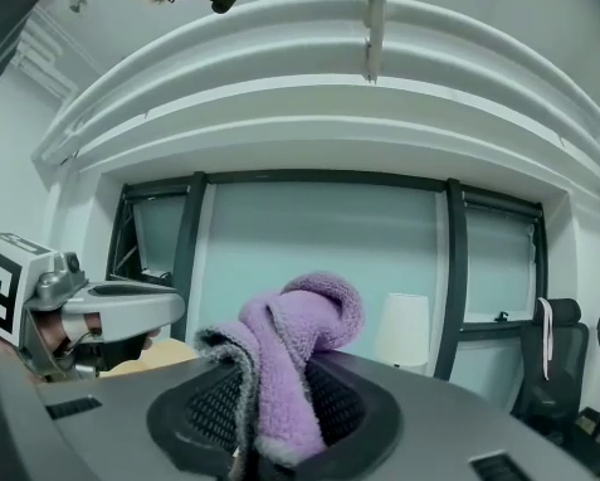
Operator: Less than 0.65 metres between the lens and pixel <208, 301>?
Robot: no
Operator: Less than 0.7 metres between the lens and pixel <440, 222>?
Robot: no
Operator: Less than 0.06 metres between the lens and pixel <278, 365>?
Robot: no
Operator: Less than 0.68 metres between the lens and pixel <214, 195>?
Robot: no
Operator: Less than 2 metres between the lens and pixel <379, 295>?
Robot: yes
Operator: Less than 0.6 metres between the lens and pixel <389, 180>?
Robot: no
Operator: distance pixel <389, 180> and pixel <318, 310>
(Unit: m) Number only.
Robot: 1.188
